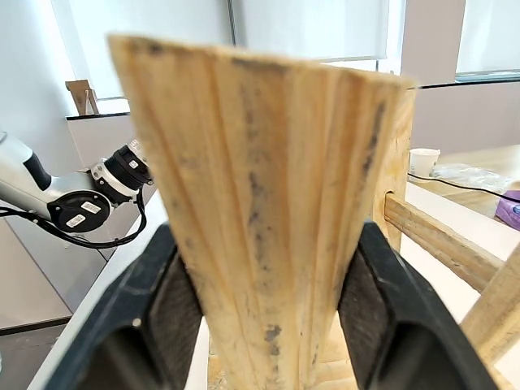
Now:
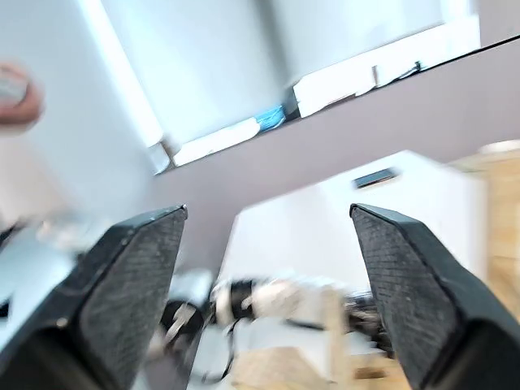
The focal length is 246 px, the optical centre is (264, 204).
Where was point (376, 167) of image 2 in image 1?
hidden
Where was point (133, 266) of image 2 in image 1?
on the gripper
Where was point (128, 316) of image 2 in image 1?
on the gripper
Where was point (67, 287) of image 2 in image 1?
on the gripper
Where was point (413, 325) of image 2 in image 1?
on the gripper
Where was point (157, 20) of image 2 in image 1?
out of view
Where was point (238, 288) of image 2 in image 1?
moved
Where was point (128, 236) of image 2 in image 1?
on the gripper
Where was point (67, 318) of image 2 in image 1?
on the gripper
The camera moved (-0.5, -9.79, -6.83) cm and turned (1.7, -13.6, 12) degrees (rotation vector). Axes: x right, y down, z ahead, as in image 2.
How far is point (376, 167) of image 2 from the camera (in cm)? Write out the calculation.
In image 1: hidden, so can't triangulate
Estimated depth ≈ 97.9 cm
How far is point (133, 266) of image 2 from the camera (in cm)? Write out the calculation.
In image 1: it moves with the camera, so can't triangulate
Estimated depth ≈ 6.8 cm
